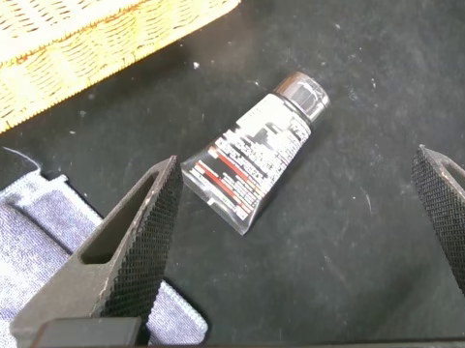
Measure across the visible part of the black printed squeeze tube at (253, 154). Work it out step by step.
Real span ≈ 13.1 cm
Endpoints: (208, 204), (318, 84)
Apparent span = √((318 - 208)² + (204 - 84)²) = 163 px
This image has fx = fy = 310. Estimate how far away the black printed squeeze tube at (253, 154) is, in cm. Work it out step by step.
Depth = focal length · real span / apparent span = 310 · 13.1 / 163 = 24.9 cm
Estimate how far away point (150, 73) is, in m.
0.269
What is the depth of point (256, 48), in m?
0.299
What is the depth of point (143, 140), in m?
0.252
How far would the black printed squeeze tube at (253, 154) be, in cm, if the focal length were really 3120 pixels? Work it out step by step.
Depth = focal length · real span / apparent span = 3120 · 13.1 / 163 = 250.7 cm
